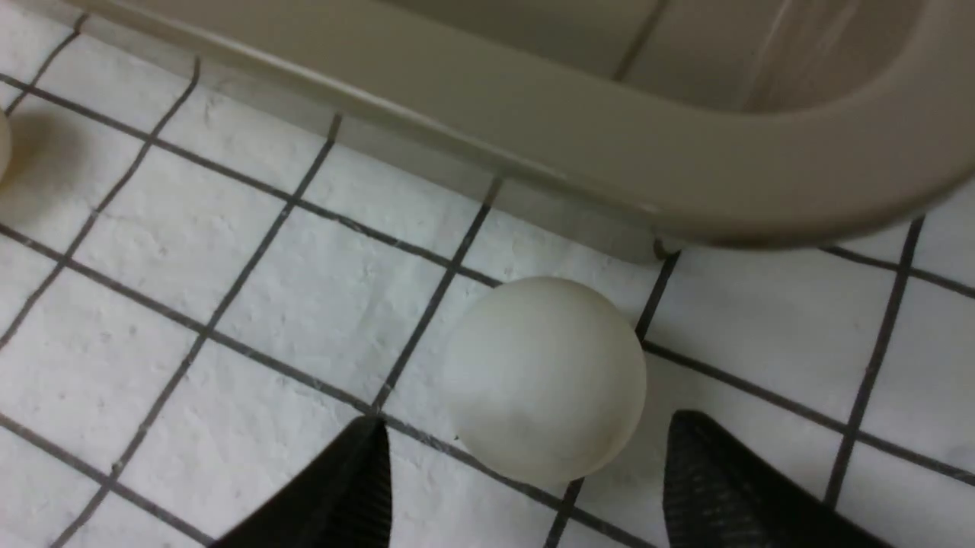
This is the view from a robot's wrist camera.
(1) width of the ball at x=543, y=352?
Solution: 38 mm
(2) what is distance of the ball at x=543, y=352 to the camera
Solution: 121 mm
